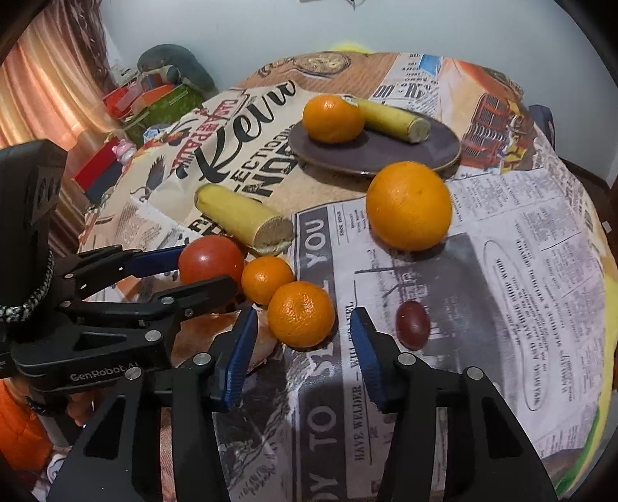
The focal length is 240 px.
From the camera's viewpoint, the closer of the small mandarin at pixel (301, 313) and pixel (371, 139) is the small mandarin at pixel (301, 313).
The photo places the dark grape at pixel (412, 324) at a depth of 4.6 inches.
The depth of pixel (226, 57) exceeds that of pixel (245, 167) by 29.9 inches.
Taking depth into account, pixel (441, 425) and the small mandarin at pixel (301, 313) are 4.1 inches apart.
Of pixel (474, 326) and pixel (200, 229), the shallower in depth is pixel (474, 326).
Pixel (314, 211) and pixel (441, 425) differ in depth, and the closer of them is pixel (441, 425).
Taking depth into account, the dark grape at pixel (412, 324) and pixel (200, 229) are 7.9 inches apart.
